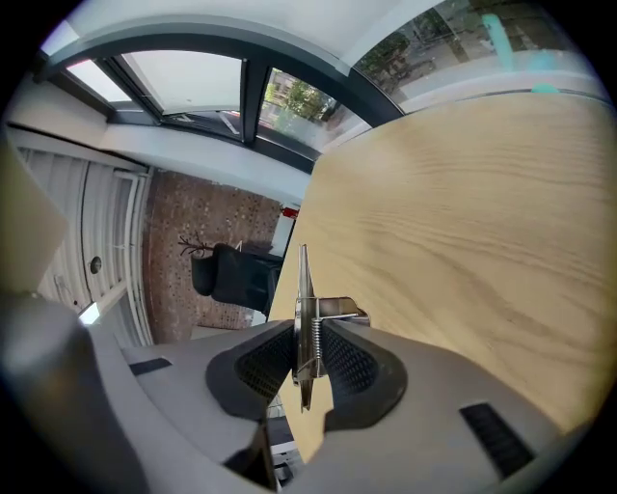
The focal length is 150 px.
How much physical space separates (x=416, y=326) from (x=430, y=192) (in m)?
0.119

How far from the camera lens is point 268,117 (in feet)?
2.930

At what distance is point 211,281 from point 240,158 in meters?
1.001

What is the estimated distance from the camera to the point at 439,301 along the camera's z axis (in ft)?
0.286

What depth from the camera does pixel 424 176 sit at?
113 mm

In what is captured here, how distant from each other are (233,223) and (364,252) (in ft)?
7.903

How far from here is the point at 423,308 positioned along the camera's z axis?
3.81 inches

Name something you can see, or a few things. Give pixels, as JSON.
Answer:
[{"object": "spring", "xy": [316, 339]}]

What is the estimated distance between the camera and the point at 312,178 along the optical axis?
1.246ft

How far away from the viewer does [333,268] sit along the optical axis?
8.66 inches

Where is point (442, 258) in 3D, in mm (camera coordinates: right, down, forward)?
(104, 7, 92)

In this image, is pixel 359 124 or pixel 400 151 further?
pixel 359 124

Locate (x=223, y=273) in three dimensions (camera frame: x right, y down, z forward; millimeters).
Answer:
(-576, 166, 886)

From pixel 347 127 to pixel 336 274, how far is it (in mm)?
1212

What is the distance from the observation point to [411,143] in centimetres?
12.7

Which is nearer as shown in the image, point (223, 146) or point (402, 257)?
point (402, 257)

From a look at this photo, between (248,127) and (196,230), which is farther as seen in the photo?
(196,230)

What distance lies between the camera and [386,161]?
160 millimetres
